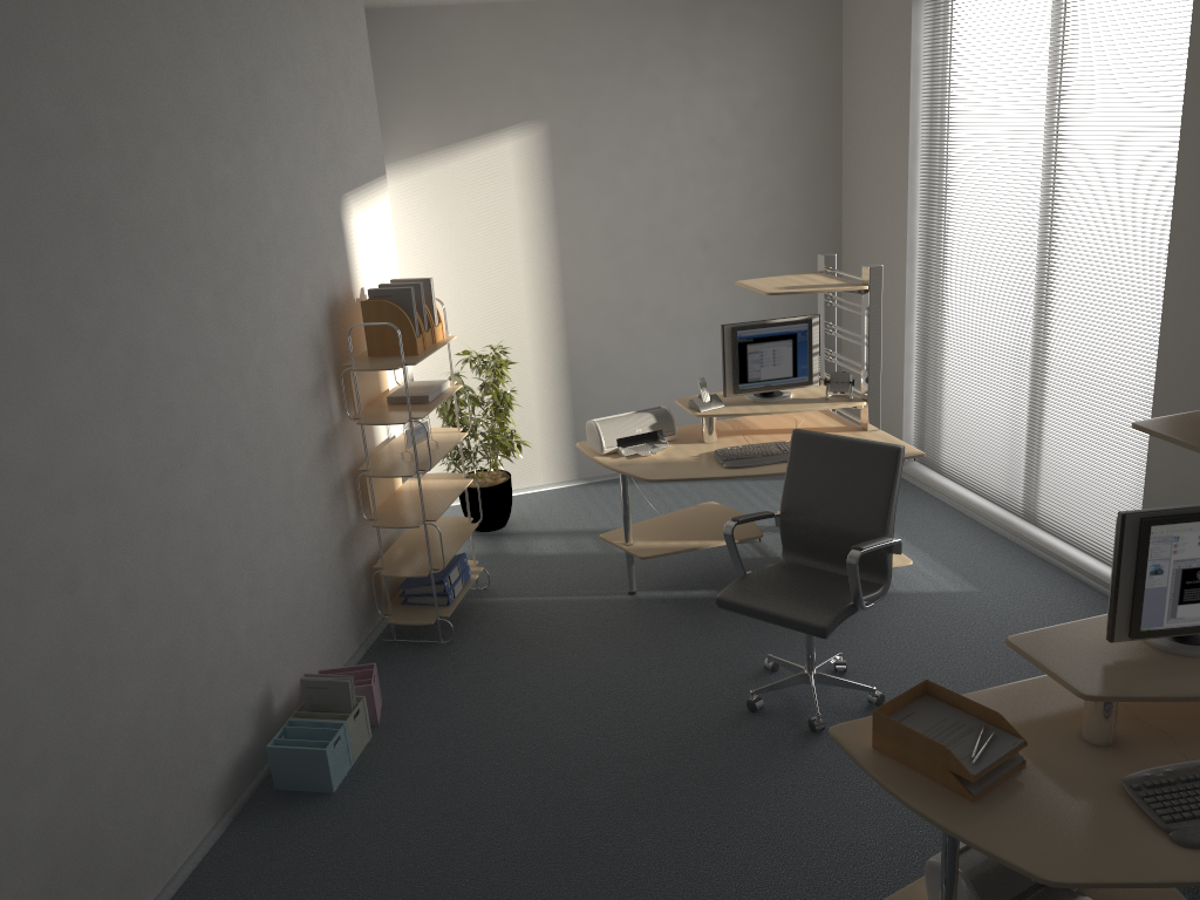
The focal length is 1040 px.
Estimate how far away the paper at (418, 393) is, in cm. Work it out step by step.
Edge pixels: (388, 393), (445, 391)
Actual size ≈ 27.7 cm
Size in pixels = √((445 − 388)² + (393 − 391)²) = 57 px
Depth = focal length × actual size / size in pixels = 1040 × 27.7 / 57 = 505.4 cm
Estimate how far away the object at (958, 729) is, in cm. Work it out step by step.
Edge pixels: (881, 705), (1003, 761)
Actual size ≈ 34.6 cm
Size in pixels = √((1003 − 881)² + (761 − 705)²) = 134 px
Depth = focal length × actual size / size in pixels = 1040 × 34.6 / 134 = 268.5 cm
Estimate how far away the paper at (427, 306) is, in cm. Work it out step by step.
Edge pixels: (400, 278), (438, 325)
Actual size ≈ 29.1 cm
Size in pixels = √((438 − 400)² + (325 − 278)²) = 60 px
Depth = focal length × actual size / size in pixels = 1040 × 29.1 / 60 = 504.4 cm
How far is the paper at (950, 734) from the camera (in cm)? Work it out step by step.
Edge pixels: (900, 709), (1003, 759)
Actual size ≈ 29.7 cm
Size in pixels = √((1003 − 900)² + (759 − 709)²) = 114 px
Depth = focal length × actual size / size in pixels = 1040 × 29.7 / 114 = 270.9 cm
